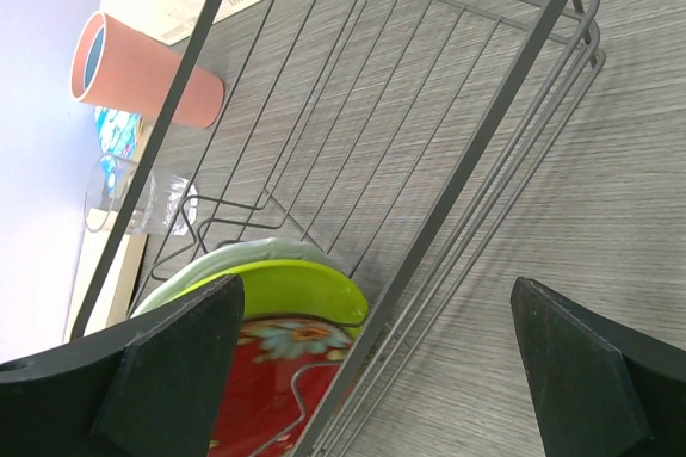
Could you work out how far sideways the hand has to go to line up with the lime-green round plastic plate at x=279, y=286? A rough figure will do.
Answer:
My estimate is 5 centimetres left.
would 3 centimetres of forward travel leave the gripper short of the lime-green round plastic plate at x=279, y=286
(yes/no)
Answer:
Yes.
